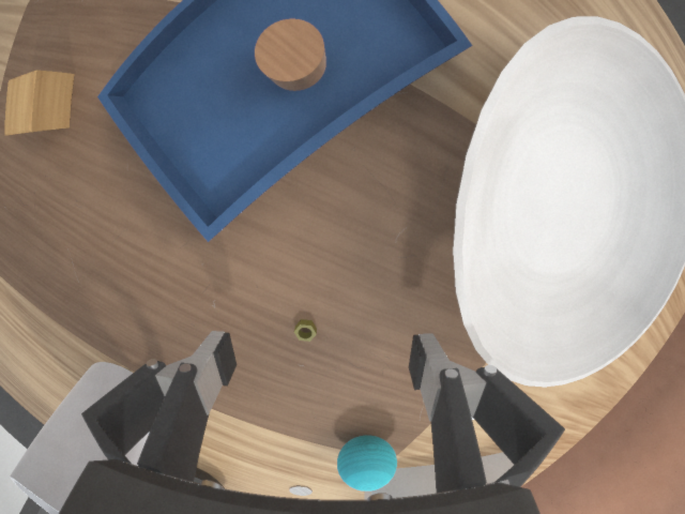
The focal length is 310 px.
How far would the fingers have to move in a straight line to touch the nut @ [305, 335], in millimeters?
The nut @ [305, 335] is 26 millimeters away.
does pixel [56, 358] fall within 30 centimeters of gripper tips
Yes
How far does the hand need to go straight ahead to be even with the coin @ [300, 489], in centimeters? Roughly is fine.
3 centimeters forward.
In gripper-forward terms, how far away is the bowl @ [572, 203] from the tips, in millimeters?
24 millimeters ahead.
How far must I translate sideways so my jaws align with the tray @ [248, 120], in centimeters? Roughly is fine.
Probably 3 centimeters to the left.
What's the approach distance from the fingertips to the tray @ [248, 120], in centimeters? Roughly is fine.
Around 2 centimeters to go.
